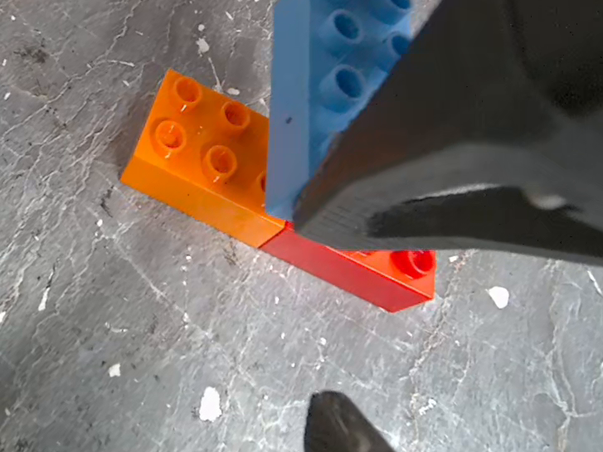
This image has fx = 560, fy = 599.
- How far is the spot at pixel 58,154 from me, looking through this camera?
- 159 millimetres.
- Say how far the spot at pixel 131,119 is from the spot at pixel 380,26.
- 81 millimetres.
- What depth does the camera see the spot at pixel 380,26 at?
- 151 millimetres.
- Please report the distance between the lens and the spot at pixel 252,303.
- 177 millimetres.
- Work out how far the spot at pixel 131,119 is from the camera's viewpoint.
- 176 millimetres.
